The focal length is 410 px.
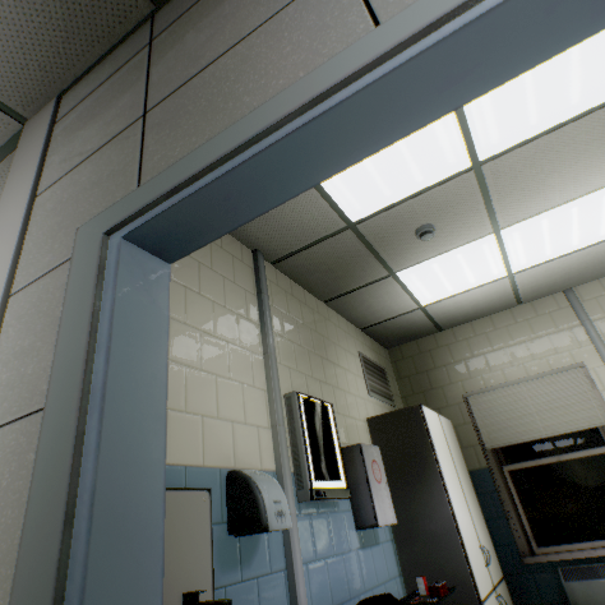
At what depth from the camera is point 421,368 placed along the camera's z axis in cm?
567

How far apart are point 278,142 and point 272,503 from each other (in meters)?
1.80

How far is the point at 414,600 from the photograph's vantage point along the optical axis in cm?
313

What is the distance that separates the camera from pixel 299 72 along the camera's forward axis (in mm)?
1023

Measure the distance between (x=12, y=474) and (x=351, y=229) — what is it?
2.79 m

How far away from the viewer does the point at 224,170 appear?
103 centimetres

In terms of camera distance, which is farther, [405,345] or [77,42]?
[405,345]

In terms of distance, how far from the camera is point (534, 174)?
310 cm

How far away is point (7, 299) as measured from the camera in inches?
56.2

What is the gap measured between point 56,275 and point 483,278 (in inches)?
166

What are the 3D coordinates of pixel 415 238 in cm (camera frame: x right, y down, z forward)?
(99, -58, 360)

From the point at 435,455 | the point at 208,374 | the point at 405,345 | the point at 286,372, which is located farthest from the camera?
the point at 405,345

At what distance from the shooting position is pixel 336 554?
2877 mm

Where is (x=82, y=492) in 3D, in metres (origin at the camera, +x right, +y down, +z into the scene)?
(-0.47, 0.40, 0.89)

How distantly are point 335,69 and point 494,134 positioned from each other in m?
2.21

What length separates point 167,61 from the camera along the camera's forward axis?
1.47 m

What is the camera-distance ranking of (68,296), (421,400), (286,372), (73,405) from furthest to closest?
(421,400) > (286,372) > (68,296) > (73,405)

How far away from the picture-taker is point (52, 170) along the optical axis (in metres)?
1.68

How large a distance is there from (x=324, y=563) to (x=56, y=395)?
91.9 inches

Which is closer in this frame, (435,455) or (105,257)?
(105,257)

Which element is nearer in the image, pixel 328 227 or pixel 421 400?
pixel 328 227

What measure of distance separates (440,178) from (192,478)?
253cm

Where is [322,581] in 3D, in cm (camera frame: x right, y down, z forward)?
(11, 169, 263)
